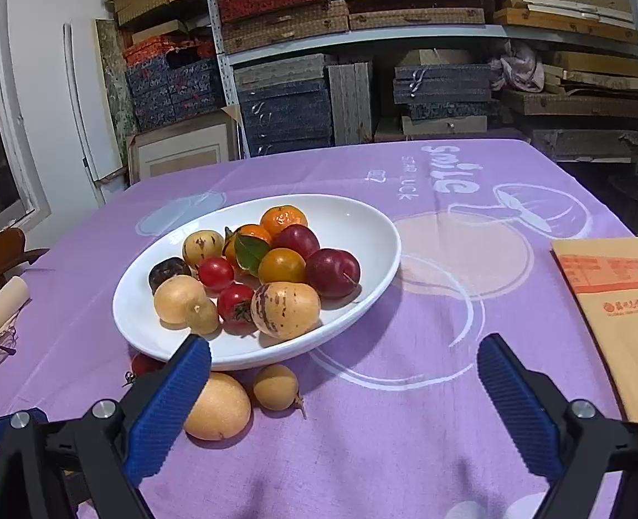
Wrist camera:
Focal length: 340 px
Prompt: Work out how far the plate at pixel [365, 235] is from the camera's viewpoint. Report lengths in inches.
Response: Somewhere near 12.7 inches.

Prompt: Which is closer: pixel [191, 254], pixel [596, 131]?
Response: That's pixel [191, 254].

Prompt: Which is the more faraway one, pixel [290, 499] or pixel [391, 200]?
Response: pixel [391, 200]

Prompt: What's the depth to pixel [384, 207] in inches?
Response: Around 16.5 inches.

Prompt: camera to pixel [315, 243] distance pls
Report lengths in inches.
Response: Looks like 11.7 inches.

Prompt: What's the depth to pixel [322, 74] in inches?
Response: 49.5 inches or so.

